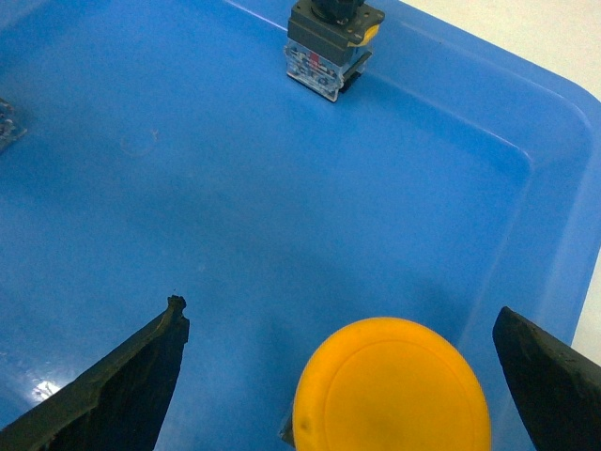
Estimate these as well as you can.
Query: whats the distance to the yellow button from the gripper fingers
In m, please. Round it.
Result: 0.03
